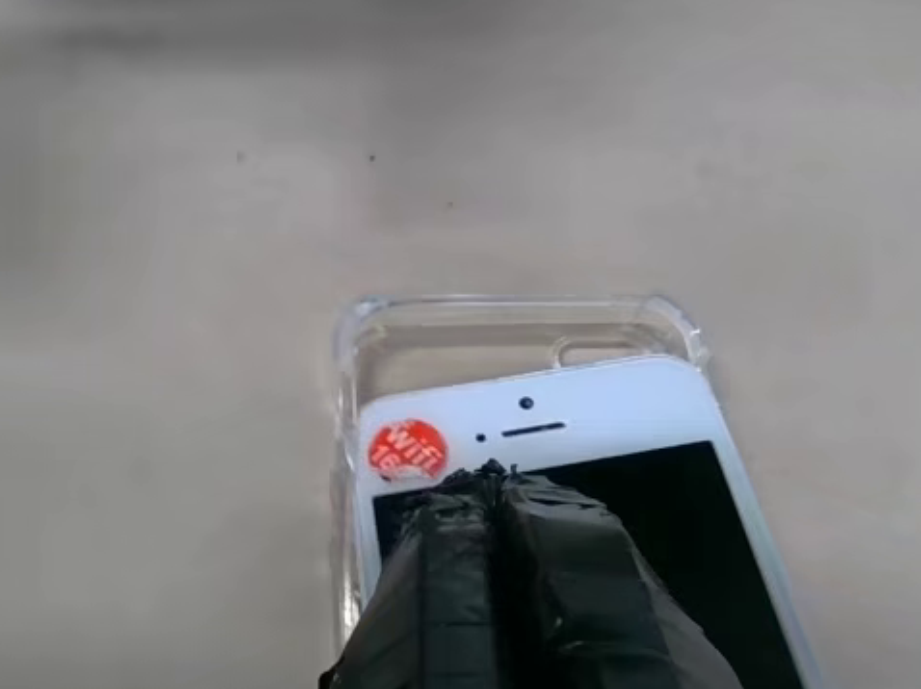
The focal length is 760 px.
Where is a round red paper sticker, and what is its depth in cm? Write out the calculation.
Pixel: (407, 449)
Endpoints: (368, 449), (446, 449)
Size in pixels = 446 - 368 = 78 px
True size ≈ 1.1 cm
Depth = focal length * true size / size in pixels = 760 * 1.1 / 78 = 10.7 cm
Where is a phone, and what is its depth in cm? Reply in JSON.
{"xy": [625, 430], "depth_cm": 11.7}
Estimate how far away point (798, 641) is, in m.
0.103
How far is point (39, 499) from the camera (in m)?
0.110
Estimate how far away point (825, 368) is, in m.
0.121
